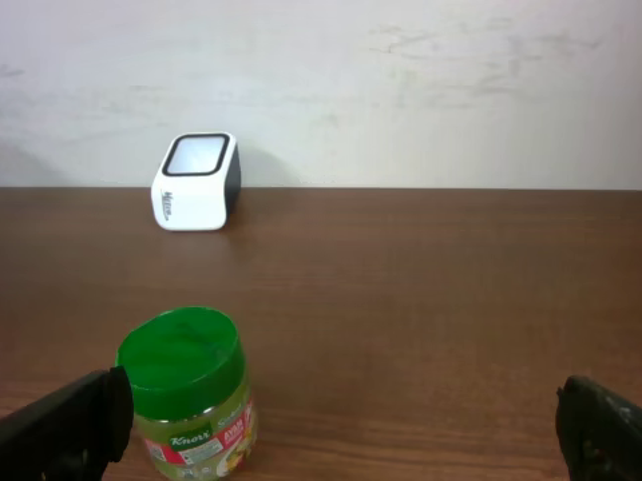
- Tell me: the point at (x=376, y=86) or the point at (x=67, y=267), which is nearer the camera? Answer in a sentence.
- It's the point at (x=67, y=267).
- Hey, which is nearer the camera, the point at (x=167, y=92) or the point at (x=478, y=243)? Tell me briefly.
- Closer: the point at (x=478, y=243)
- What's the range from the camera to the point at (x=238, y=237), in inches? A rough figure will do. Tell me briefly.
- Approximately 21 inches.
